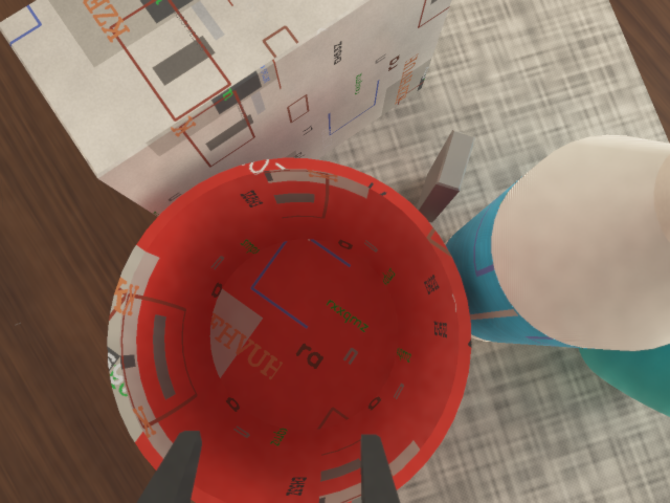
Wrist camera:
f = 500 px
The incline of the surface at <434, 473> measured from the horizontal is 0°.
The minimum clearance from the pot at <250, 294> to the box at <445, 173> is 0.8 inches.
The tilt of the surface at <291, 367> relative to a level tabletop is 0°.
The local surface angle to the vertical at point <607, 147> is 27°.
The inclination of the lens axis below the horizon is 81°.
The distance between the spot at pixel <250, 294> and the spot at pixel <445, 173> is 4.4 inches.
